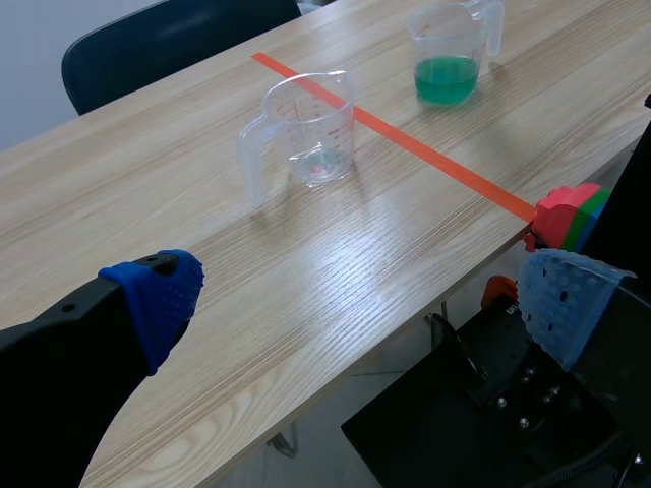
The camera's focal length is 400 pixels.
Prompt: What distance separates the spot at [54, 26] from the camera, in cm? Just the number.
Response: 95.5

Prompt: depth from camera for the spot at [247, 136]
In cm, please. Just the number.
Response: 37.3

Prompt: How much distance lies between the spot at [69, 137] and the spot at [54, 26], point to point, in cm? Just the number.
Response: 60.2

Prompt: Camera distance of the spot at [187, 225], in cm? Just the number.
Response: 42.2

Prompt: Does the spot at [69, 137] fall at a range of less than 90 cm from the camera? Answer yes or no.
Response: yes

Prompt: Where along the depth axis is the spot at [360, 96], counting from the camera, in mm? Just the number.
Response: 534

